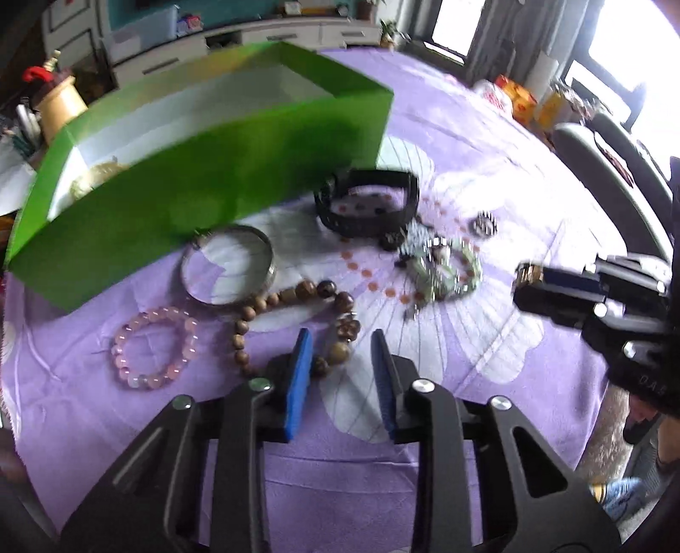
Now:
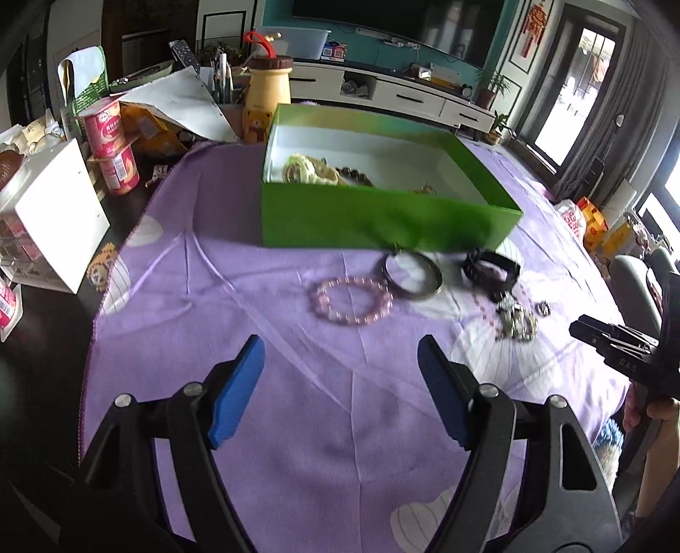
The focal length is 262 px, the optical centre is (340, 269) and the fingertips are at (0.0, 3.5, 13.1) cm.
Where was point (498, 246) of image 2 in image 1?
[378, 156]
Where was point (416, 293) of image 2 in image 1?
[235, 298]
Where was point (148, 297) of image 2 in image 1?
out of view
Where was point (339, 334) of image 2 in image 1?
[150, 406]
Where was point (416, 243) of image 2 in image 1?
[234, 210]
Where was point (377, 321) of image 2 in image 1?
[182, 371]
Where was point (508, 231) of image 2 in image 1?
[384, 125]
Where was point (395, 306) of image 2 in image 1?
[206, 334]
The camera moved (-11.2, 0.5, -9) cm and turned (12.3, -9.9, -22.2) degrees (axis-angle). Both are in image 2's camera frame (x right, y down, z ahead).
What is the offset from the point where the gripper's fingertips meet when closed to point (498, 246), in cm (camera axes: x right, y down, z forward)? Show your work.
Same point in image 1: (378, 156)
Lens distortion: too large to triangulate
Estimated depth: about 28.0 cm
Right of the camera: about 19.5 cm
Down from the camera: about -2.8 cm
From the fingertips = (right, down, depth) - fingertips = (19.5, -2.8, 28.0) - (0.0, 3.5, 13.1) = (19.5, -6.3, 14.9) cm
Would closing now pinch that exact spot? no
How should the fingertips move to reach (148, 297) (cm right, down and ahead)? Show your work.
Same point in image 1: out of view, so can't triangulate
Estimated depth: about 17.6 cm
Right of the camera: about -16.2 cm
Down from the camera: about 2.3 cm
From the fingertips = (right, down, depth) - fingertips = (-16.2, 2.3, 17.6) - (0.0, 3.5, 13.1) = (-16.2, -1.2, 4.5) cm
Would closing now pinch that exact spot? no
